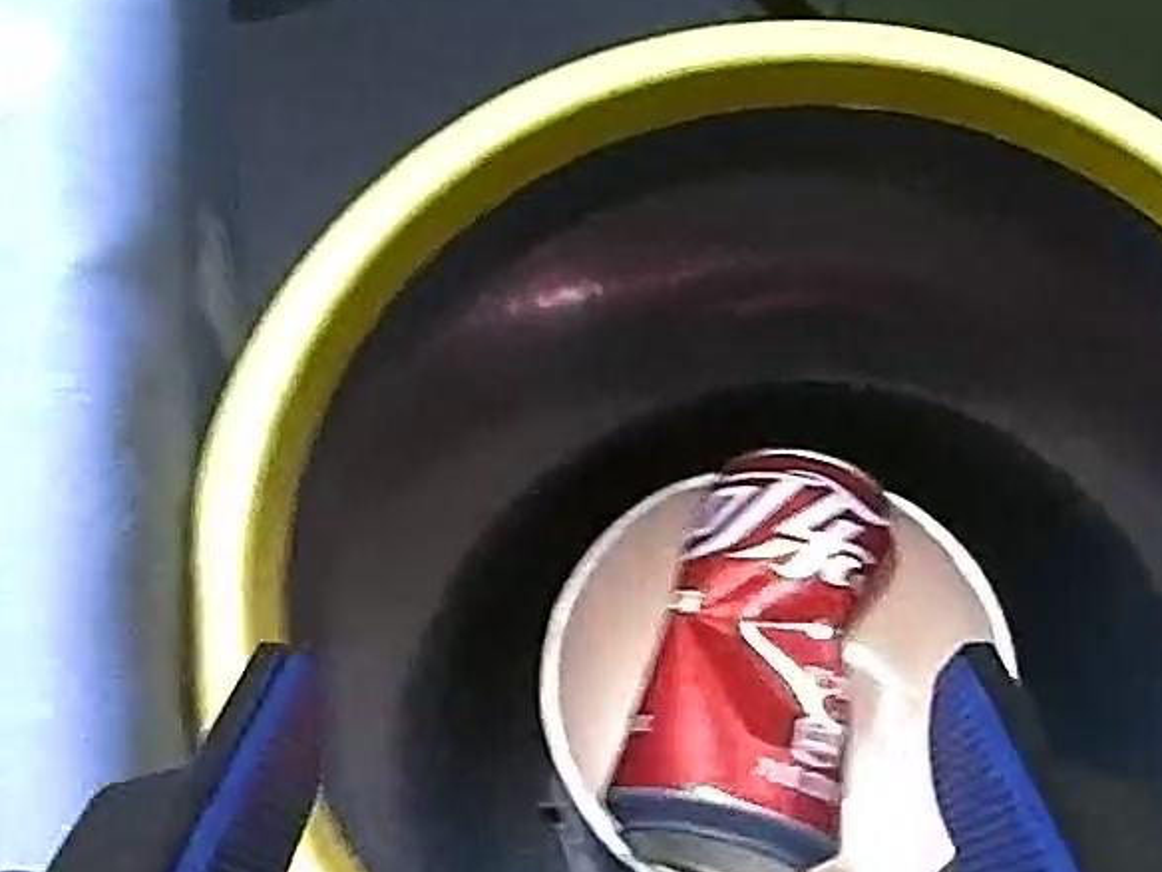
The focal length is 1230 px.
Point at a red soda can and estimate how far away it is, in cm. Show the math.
Location: (729, 773)
Edge pixels: (659, 640), (849, 687)
Apparent size = √((849 − 659)² + (687 − 640)²) = 196 px
Physical size ≈ 4.8 cm
Distance = focal length × physical size / apparent size = 1230 × 4.8 / 196 = 30.1 cm
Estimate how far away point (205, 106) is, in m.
0.263
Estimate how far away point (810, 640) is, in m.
0.297
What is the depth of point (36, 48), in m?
0.216
